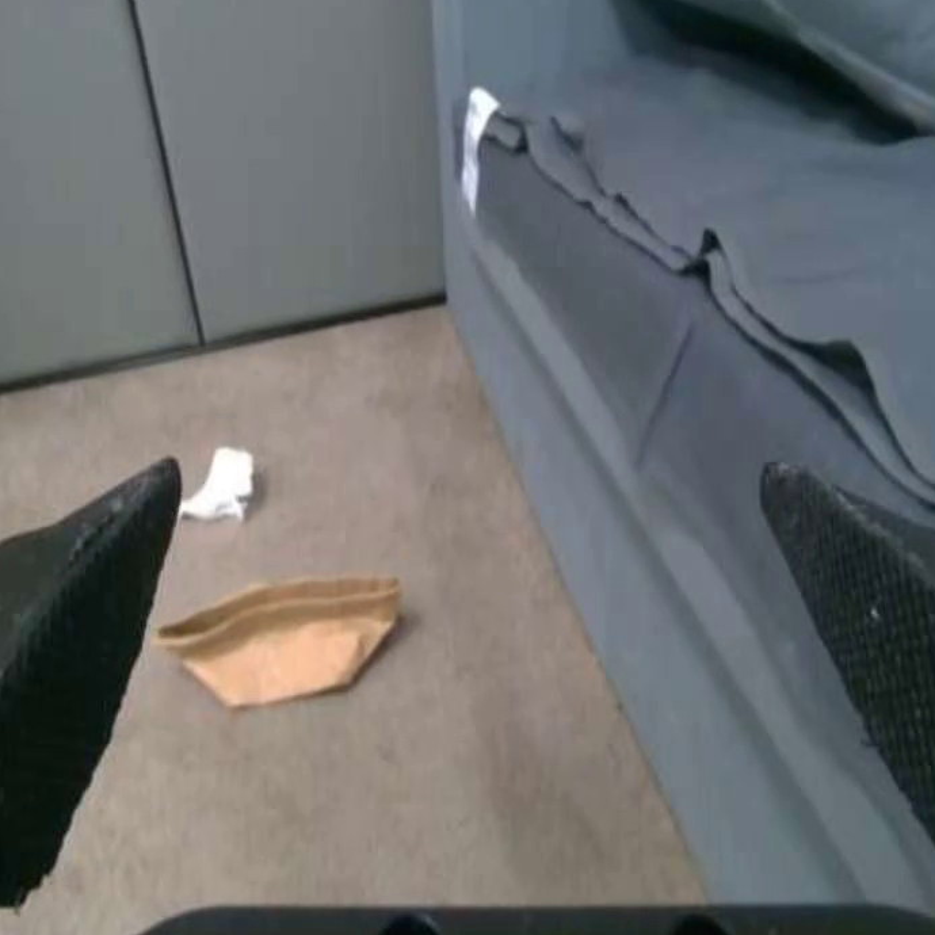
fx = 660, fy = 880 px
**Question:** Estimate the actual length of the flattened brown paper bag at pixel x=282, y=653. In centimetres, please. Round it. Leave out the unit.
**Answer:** 21

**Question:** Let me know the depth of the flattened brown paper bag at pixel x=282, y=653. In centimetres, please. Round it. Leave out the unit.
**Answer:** 60

